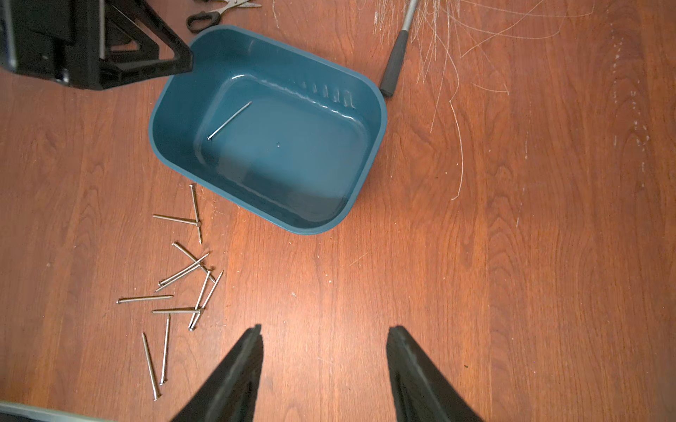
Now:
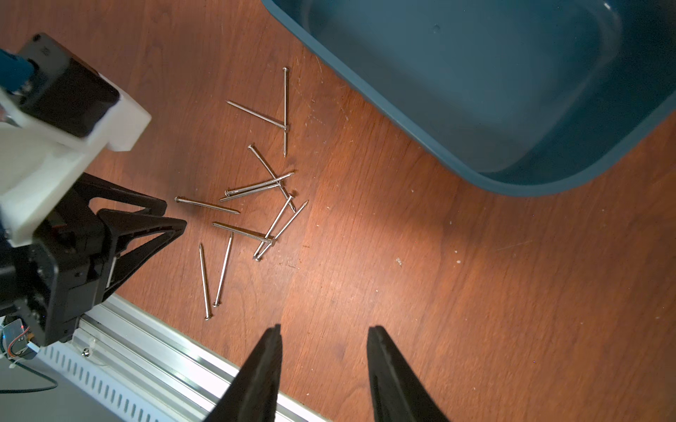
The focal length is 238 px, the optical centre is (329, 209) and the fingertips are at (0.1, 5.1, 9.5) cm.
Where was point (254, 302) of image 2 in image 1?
[195, 368]
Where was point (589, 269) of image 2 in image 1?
[400, 260]
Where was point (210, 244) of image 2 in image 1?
[151, 331]
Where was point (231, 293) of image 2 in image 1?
[175, 367]
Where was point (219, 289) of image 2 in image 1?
[163, 367]
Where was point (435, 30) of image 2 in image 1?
[278, 144]
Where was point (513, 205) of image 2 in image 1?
[349, 234]
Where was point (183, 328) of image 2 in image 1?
[135, 419]
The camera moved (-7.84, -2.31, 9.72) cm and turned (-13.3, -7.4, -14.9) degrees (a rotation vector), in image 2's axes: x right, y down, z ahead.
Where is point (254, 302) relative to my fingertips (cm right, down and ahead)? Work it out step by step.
In image 1: (195, 368)
Lens distortion: small, but non-square pixels can throw off triangulation
Estimated depth: about 23.5 cm
Right of the camera: about -7.5 cm
Down from the camera: about 8.7 cm
From the fingertips = (right, down, depth) - fingertips = (-7.5, 8.7, 23.5) - (0.1, 5.1, 9.5) = (-7.6, 3.6, 14.0) cm
Is that point where the fingertips would close? no
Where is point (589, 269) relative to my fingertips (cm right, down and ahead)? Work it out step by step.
In image 1: (400, 260)
Lens distortion: small
With the camera's turn undone = (400, 260) rotated by (13.3, 7.4, 14.9) degrees = (423, 226)
Shift in x = 423 - 589 = -166 px
Pixels from centre = 423 - 329 = 94 px
Depth = (focal length * move right - pixels from centre * move ahead) / shift = (238 * (-7.84) - 94 * 9.72) / (-166) = (-1865.92 - 913.68) / (-166) = -2779.6 / (-166) = 16.7 cm
Right of the camera: about 18.4 cm
Down from the camera: about 4.0 cm
From the fingertips = (right, down, depth) - fingertips = (18.4, 4.0, 16.7) - (0.1, 5.1, 9.5) = (18.3, -1.1, 7.2) cm
Is that point where the fingertips would close? no
